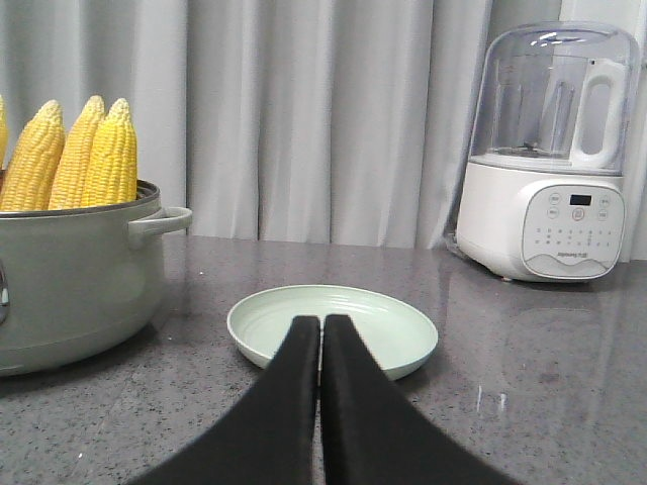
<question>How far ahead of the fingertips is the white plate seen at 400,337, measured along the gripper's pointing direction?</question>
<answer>31.3 cm</answer>
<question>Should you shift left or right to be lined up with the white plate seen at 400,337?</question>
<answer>right</answer>
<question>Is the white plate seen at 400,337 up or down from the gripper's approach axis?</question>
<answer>down</answer>
